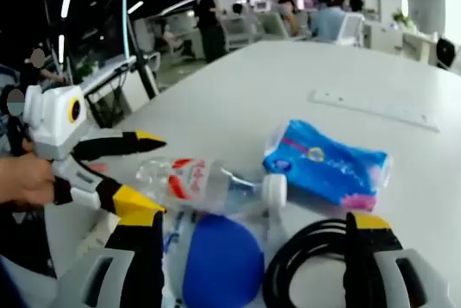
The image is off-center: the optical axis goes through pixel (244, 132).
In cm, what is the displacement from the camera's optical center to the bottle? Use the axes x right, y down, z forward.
(-4.7, 4.6, 15.6)

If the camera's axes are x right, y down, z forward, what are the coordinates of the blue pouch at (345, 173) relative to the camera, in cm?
(9.9, 4.3, 17.2)

